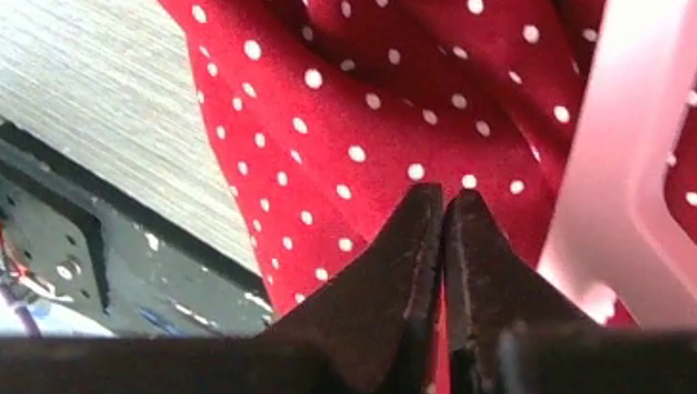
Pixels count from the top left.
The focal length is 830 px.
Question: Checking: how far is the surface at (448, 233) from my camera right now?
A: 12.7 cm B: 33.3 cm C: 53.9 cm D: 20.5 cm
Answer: A

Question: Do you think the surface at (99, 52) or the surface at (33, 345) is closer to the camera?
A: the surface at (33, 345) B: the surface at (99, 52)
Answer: A

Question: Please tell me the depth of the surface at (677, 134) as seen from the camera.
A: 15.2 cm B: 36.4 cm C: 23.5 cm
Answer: A

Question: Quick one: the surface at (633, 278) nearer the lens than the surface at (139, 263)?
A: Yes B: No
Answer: A

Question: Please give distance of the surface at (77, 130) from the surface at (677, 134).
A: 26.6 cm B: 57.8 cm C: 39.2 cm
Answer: A

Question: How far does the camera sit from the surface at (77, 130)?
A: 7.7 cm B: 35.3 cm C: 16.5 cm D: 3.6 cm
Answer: B

